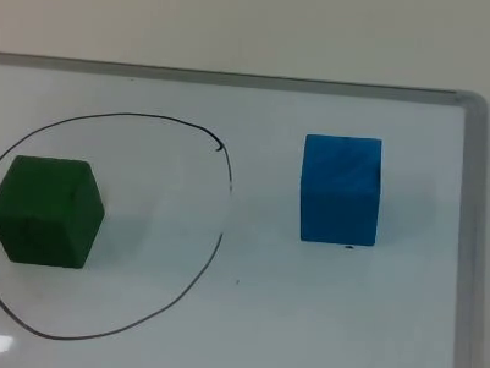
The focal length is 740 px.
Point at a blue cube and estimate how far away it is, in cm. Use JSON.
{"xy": [340, 188], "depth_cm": 44.4}
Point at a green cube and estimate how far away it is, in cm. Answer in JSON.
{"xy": [45, 210], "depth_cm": 44.2}
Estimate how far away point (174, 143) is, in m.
0.552
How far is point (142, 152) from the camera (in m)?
0.548
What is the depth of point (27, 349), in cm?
44.1
